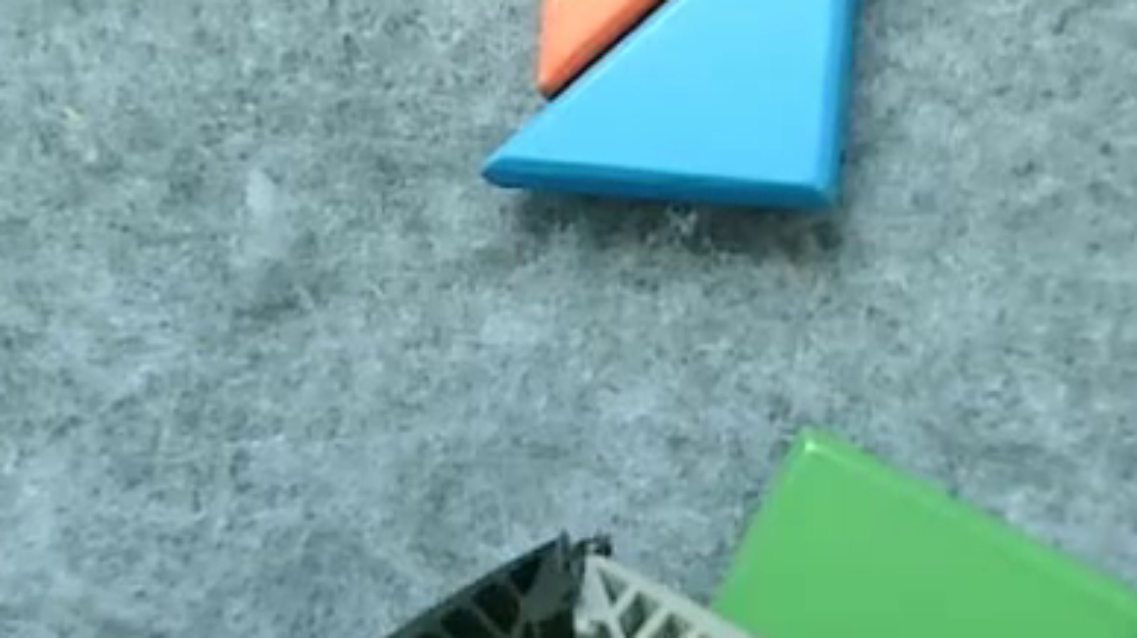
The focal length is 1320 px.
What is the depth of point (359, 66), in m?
0.14
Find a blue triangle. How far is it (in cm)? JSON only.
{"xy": [718, 104], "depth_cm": 12.5}
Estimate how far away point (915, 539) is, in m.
0.12
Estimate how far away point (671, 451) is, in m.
0.13
